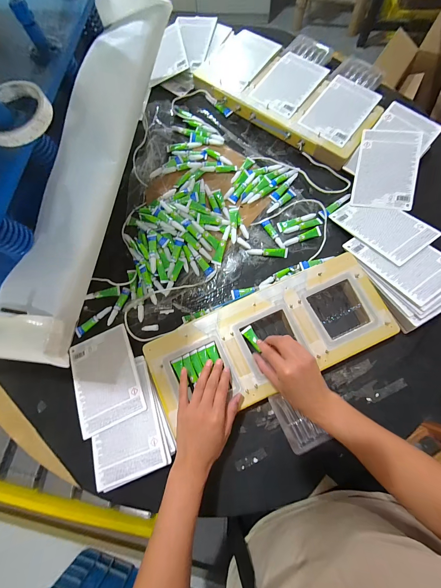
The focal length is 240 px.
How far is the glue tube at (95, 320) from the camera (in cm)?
48.0
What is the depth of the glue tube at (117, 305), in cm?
48.0
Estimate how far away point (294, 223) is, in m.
0.515
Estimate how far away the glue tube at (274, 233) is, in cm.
51.2
